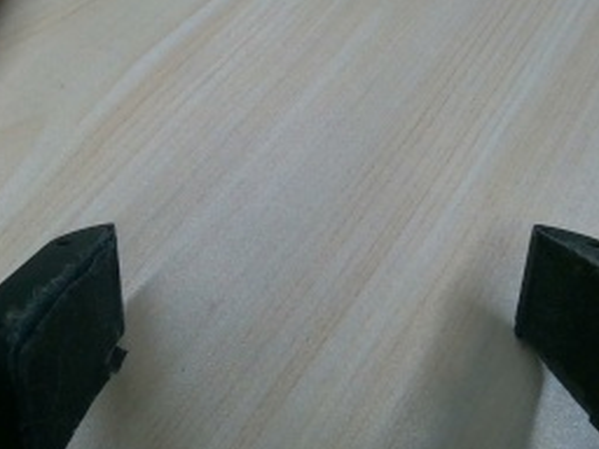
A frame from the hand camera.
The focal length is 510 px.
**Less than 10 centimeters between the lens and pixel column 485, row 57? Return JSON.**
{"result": false}

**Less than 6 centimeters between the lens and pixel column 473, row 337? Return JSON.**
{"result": false}

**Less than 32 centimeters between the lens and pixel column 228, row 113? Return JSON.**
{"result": true}

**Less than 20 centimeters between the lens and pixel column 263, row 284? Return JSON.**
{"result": true}

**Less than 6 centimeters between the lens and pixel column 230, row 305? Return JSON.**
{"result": false}

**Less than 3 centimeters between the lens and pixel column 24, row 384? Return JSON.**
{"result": false}

